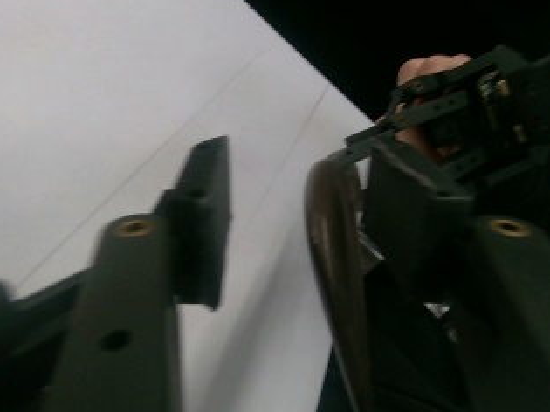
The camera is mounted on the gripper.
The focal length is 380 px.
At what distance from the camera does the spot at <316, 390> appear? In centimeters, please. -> About 27.6 cm
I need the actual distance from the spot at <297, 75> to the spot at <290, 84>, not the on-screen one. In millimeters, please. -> About 28 mm
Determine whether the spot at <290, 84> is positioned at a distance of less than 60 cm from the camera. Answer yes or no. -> Yes
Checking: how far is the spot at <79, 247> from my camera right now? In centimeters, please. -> About 22.3 cm
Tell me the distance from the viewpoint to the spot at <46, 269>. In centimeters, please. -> About 20.7 cm
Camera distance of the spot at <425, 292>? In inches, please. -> About 3.5 in
